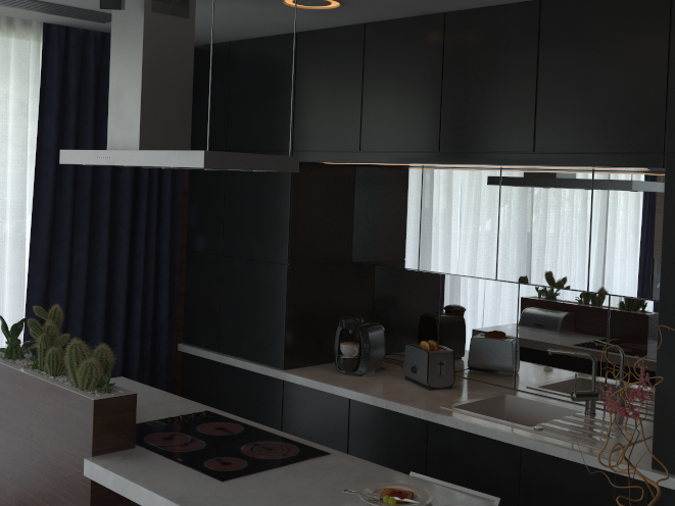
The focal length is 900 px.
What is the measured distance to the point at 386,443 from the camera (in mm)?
4308

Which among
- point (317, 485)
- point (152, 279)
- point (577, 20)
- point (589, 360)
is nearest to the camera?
point (317, 485)

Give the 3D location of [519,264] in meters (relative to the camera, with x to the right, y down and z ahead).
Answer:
(0.87, 0.05, 4.31)

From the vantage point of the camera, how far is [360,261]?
506 cm

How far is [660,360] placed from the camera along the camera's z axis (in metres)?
3.32

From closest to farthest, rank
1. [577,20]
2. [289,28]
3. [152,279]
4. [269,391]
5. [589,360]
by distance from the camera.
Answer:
[577,20]
[589,360]
[289,28]
[269,391]
[152,279]

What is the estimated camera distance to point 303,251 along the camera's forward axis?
4849 mm

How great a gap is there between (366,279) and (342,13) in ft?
5.47

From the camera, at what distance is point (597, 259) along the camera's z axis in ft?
13.2

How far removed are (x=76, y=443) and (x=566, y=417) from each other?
2081 mm

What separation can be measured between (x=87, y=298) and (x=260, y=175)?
1219 millimetres

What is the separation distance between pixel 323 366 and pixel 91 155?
189 centimetres

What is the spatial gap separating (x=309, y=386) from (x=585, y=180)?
1713 mm

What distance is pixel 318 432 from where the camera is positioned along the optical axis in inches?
183

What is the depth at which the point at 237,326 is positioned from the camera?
16.7 ft

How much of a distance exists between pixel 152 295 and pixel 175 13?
215 cm

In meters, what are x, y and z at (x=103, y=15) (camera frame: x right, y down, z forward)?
(-1.16, -1.17, 4.40)

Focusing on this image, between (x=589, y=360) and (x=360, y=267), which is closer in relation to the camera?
(x=589, y=360)

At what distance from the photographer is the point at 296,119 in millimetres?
4701

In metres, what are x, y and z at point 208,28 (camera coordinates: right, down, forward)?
(-0.68, -1.18, 4.68)

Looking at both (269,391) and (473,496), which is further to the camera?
(269,391)

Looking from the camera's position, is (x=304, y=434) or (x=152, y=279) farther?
(x=152, y=279)

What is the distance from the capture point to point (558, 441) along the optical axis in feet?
12.1
